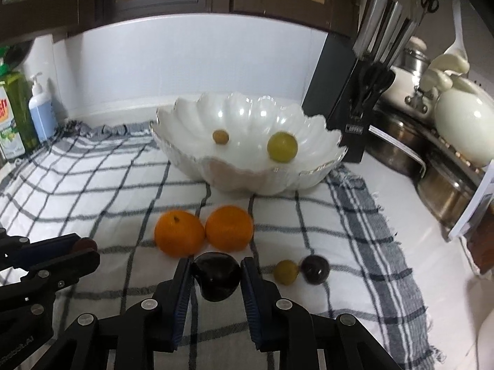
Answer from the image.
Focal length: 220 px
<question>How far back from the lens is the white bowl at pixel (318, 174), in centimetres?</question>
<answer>21.9 cm</answer>
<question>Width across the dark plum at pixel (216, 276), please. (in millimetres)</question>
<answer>26 mm</answer>
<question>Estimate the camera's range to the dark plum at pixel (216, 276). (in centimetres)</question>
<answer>11.3 cm</answer>
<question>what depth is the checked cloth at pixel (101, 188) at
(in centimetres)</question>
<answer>28.0 cm</answer>
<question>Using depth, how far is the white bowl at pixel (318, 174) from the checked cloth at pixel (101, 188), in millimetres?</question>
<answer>285 mm</answer>
